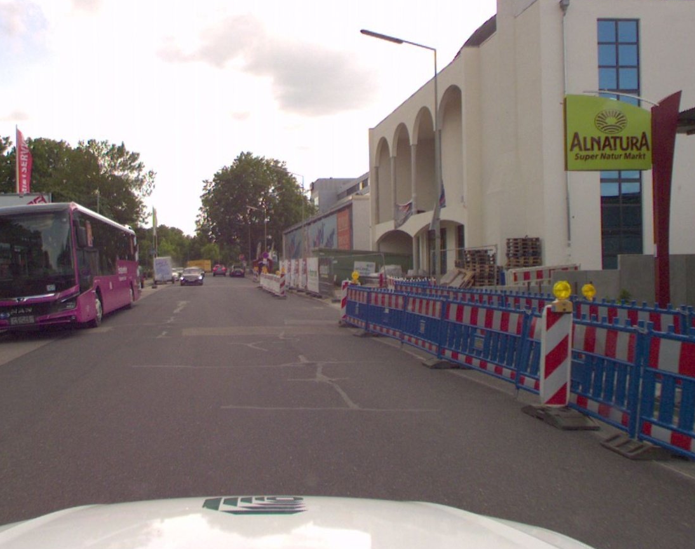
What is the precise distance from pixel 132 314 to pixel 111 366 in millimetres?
9765

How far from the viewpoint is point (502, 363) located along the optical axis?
27.6 ft

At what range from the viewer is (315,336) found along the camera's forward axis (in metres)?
13.1

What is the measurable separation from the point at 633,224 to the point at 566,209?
2.82m

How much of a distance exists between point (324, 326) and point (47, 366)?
7725mm

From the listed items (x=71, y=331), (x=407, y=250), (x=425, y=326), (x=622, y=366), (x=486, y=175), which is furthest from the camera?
(x=407, y=250)

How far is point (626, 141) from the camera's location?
49.6 ft

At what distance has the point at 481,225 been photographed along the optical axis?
30.9 meters

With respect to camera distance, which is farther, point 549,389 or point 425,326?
point 425,326

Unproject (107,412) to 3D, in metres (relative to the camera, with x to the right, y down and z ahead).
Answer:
(-2.52, 1.42, 6.08)

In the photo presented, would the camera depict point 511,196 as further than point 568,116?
Yes

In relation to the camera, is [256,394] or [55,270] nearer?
[256,394]

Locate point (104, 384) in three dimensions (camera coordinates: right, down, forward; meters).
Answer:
(-3.20, 1.41, 7.62)

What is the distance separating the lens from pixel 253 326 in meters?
14.9

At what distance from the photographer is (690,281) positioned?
770 inches

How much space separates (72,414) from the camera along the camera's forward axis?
5.96 metres

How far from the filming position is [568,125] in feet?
49.0

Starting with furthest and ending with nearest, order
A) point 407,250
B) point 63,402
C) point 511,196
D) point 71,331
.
1. point 407,250
2. point 511,196
3. point 71,331
4. point 63,402

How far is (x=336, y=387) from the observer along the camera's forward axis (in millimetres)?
7703

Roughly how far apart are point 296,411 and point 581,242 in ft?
71.4

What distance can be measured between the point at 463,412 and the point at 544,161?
68.1 ft

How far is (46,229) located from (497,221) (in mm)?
19550

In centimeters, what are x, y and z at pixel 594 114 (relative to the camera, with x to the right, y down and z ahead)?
(534, -357, 1497)
